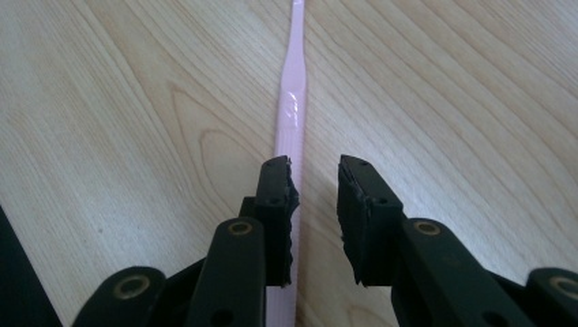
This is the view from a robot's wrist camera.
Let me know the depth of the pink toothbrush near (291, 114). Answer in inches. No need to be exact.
Somewhere near 5 inches.

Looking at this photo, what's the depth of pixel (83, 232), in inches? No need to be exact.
Estimated at 5 inches.

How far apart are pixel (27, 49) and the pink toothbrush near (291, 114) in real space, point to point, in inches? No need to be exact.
About 6 inches.

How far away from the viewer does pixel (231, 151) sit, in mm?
Around 138 millimeters.

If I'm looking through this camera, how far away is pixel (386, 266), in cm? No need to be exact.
8 centimeters from the camera.

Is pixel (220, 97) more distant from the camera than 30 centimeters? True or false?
False.

